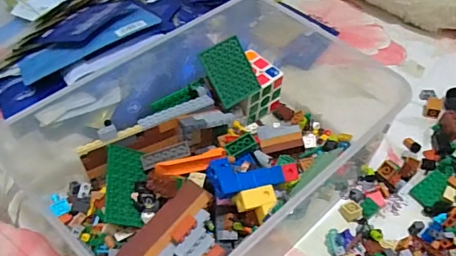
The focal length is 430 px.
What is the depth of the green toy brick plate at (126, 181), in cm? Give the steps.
Opposite edges: (127, 148), (123, 226)
Physical size ≈ 7.4 cm
Size in the image = √((127 - 123)² + (226 - 148)²) = 78 px
Distance from the camera = focal length × physical size / size in the image = 430 × 7.4 / 78 = 40.8 cm
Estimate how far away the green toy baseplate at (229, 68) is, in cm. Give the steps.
Opposite edges: (215, 44), (244, 100)
Physical size ≈ 6.7 cm
Size in the image = √((244 - 215)² + (100 - 44)²) = 63 px
Distance from the camera = focal length × physical size / size in the image = 430 × 6.7 / 63 = 45.7 cm
